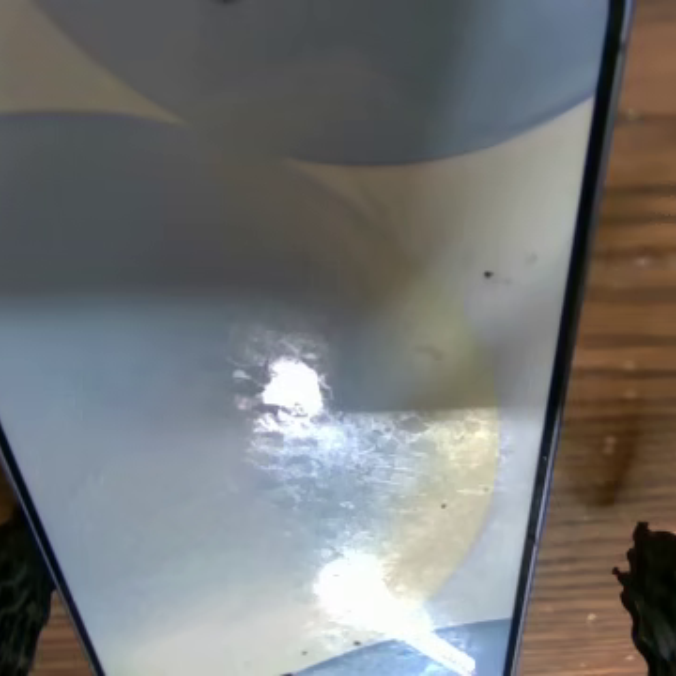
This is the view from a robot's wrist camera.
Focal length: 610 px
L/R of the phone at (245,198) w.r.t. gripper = left
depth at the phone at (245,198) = 72 millimetres
